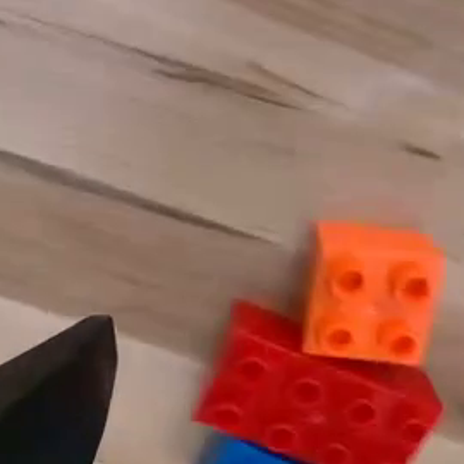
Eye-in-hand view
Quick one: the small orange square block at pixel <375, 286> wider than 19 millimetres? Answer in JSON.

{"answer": true}

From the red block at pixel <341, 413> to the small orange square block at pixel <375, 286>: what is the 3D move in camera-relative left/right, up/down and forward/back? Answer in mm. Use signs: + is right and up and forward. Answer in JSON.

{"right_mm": 7, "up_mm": 36, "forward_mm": -10}

